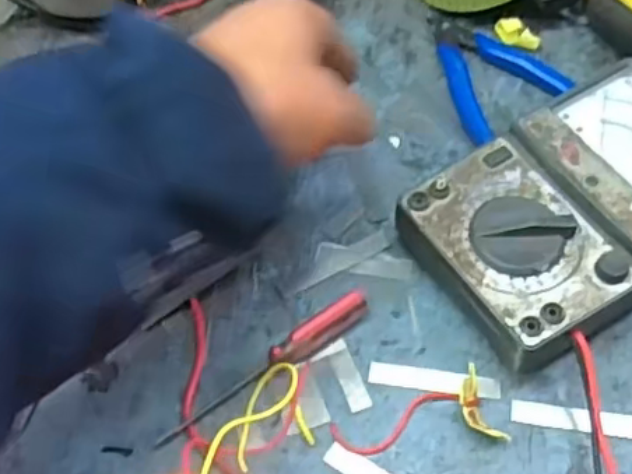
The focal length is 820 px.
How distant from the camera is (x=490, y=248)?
399 millimetres

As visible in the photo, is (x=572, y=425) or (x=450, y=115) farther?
(x=450, y=115)

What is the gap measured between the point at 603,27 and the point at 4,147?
0.405 meters

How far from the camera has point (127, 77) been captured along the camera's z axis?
280mm

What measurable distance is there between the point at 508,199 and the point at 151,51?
202 mm

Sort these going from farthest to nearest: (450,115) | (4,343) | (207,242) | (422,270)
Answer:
(450,115) → (422,270) → (207,242) → (4,343)

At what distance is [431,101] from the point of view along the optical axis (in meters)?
0.513

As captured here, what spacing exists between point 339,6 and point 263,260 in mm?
208

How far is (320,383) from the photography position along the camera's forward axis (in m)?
0.403

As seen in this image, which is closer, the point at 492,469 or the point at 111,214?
the point at 111,214

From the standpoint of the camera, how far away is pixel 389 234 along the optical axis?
1.483 feet

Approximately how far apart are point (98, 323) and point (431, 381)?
17.8 cm

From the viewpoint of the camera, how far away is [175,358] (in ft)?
1.360

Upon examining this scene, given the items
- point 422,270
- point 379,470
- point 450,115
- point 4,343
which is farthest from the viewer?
point 450,115

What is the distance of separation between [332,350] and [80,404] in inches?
4.93

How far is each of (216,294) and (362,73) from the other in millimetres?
184

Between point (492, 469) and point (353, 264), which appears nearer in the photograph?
point (492, 469)

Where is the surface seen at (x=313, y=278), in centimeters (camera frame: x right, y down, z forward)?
(-0.1, 2.3, 44.1)

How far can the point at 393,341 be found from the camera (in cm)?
41.7

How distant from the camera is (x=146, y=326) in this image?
0.424 metres

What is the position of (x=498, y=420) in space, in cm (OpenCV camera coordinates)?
(8.8, 8.9, 38.7)

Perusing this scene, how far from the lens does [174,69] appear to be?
11.34 inches

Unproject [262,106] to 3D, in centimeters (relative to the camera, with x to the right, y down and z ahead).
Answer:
(-2.0, -4.9, 31.9)
